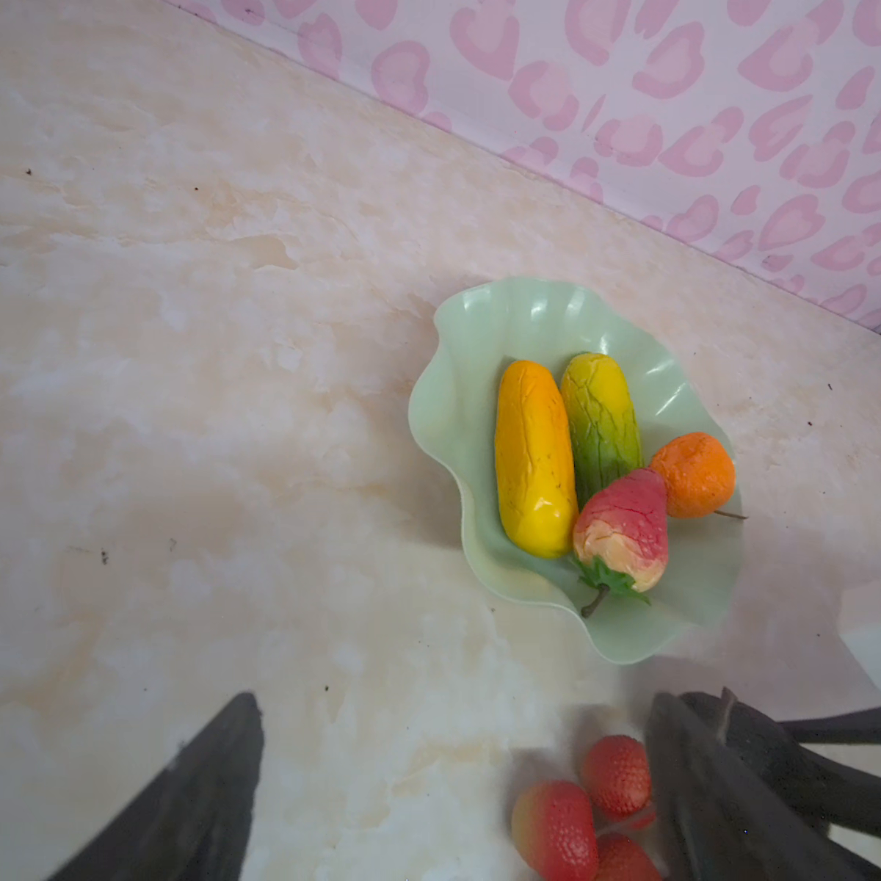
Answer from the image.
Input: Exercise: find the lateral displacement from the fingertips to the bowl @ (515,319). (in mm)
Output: It comes to 45 mm to the right.
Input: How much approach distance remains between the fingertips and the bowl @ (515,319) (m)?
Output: Looks like 0.264 m.
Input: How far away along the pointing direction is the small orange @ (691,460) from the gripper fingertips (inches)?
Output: Approx. 7.9 in.
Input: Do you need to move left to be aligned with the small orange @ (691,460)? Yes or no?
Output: no
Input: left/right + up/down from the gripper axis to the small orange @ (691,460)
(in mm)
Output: Move the gripper 148 mm to the right and 58 mm down.
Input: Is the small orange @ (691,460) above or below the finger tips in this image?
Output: In the image, the small orange @ (691,460) is above the finger tips.
